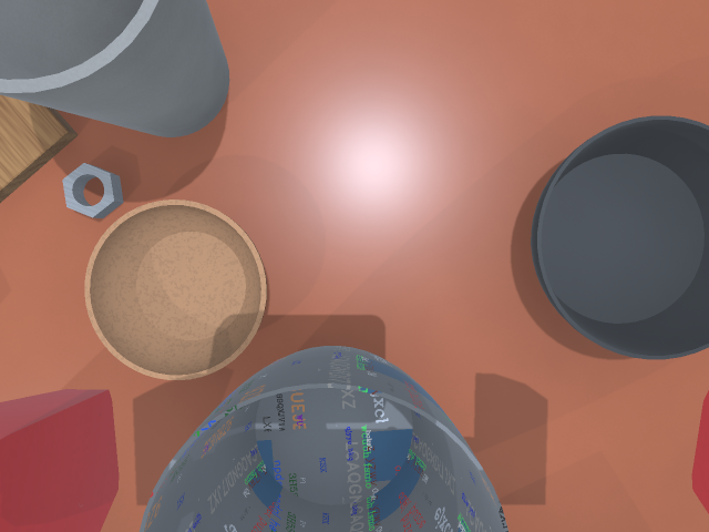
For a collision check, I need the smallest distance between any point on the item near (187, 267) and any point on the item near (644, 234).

10.2 cm.

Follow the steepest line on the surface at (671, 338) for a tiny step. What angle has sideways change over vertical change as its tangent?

14 deg.

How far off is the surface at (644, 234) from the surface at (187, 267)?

19.1 cm.

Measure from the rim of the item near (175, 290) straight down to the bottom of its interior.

2.2 cm.

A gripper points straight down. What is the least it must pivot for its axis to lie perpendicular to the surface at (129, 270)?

52 deg.

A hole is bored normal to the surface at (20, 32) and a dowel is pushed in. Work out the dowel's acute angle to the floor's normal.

84 deg.

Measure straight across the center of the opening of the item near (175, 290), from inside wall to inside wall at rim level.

6.5 cm.

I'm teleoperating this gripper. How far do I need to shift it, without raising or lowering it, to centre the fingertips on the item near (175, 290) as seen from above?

7.6 cm.

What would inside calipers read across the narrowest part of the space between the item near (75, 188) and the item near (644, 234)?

16.5 cm.

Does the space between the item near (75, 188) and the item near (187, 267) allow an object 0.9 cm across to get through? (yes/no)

Yes.

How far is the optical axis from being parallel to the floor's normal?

3 deg.

